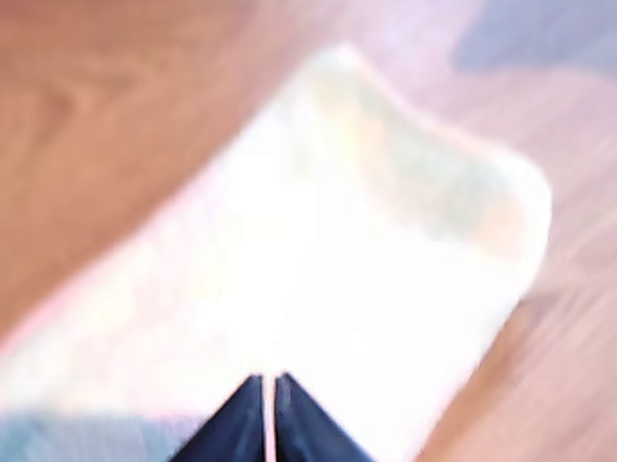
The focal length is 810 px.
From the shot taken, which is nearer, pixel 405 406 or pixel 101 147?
pixel 405 406

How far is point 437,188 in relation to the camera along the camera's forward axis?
332 millimetres

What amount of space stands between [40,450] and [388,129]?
0.621ft

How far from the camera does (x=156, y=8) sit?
361 mm

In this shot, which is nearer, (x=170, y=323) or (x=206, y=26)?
(x=170, y=323)

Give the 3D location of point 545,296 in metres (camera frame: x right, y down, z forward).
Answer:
(0.088, 0.025, 0.315)

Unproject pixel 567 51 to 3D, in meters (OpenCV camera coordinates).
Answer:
(0.118, -0.083, 0.387)

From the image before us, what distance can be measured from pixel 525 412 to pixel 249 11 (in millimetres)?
207

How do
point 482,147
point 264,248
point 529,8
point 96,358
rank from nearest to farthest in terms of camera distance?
point 96,358
point 264,248
point 482,147
point 529,8

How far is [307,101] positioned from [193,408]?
5.58 inches

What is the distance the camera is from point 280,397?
0.121 meters

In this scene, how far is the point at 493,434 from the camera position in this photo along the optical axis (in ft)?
0.929

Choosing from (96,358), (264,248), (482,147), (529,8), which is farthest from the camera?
(529,8)

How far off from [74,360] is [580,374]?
0.579 feet

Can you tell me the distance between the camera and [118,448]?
240 mm

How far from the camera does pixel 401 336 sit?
28.7 centimetres

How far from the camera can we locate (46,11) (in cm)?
34.9

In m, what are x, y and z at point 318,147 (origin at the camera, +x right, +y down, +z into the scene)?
(0.004, -0.034, 0.326)

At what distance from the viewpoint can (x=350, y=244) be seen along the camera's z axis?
0.308m

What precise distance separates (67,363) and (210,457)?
16.0 centimetres

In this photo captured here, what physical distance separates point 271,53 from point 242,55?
1.3 cm

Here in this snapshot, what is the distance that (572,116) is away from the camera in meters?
0.366
